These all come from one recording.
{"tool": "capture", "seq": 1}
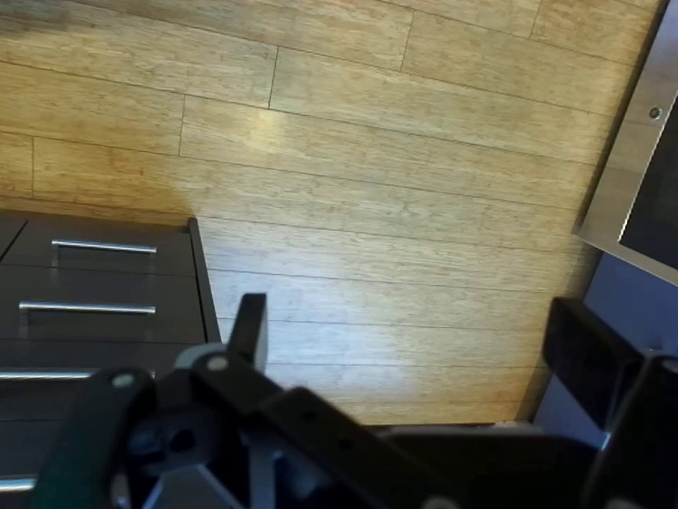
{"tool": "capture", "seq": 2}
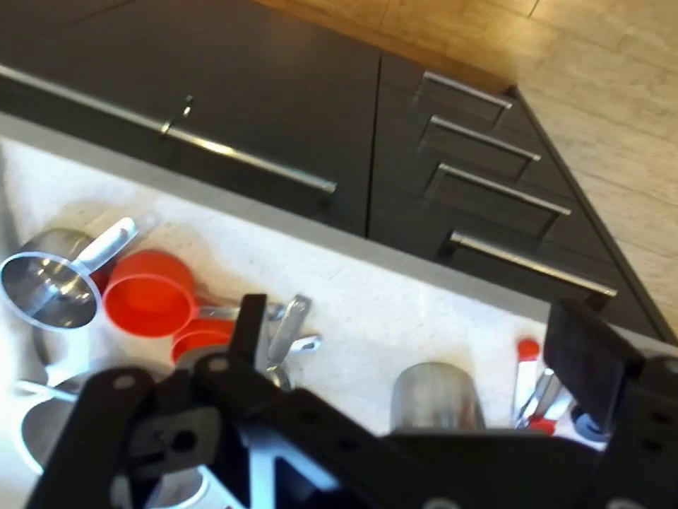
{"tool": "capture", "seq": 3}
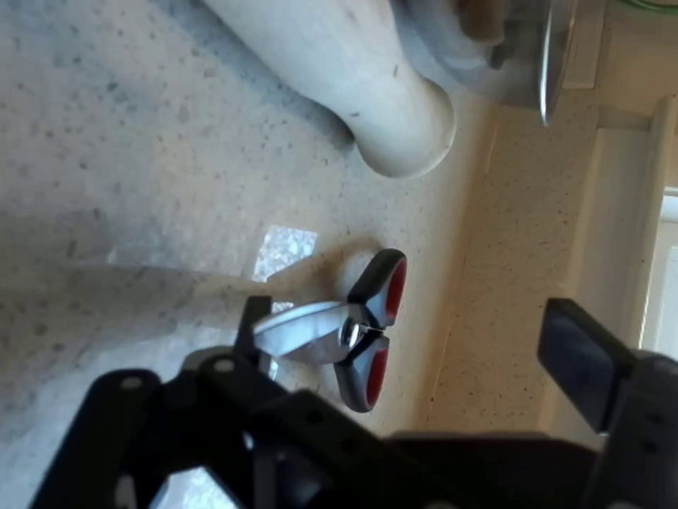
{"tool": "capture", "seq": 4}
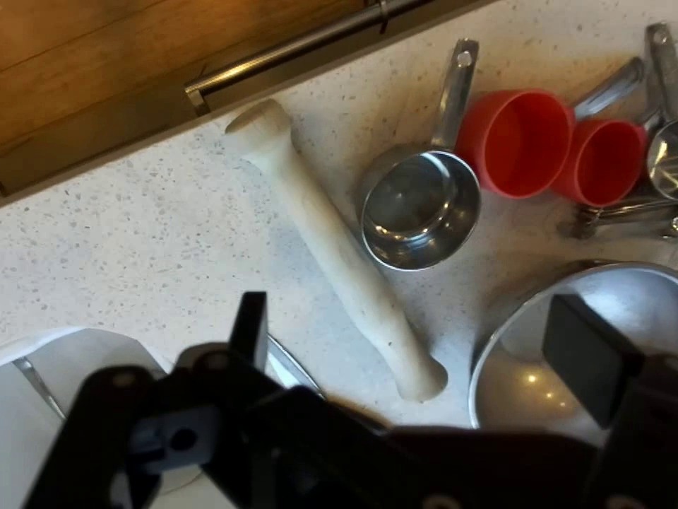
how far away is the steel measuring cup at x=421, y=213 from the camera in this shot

41 cm

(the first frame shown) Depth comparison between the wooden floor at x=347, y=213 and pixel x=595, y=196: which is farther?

Pixel x=595, y=196

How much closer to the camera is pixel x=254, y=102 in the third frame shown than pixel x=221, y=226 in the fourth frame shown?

22 cm

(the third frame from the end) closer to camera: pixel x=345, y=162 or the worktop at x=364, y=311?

The worktop at x=364, y=311

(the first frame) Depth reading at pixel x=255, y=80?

116 cm

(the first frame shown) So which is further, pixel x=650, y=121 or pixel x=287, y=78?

Pixel x=650, y=121

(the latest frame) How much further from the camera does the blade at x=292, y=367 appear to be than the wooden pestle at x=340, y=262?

8 cm

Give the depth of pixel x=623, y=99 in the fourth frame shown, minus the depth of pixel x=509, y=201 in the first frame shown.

-114 cm

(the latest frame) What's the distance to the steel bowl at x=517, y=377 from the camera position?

46 cm

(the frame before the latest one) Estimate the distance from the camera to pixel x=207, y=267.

16 cm

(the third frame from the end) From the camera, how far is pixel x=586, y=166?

135 cm

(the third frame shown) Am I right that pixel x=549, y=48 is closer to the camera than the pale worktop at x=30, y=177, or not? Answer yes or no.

No

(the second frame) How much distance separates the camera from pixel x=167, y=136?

45 cm

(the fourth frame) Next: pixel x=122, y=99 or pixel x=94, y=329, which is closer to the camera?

Pixel x=94, y=329

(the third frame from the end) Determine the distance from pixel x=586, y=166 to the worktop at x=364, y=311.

111 cm

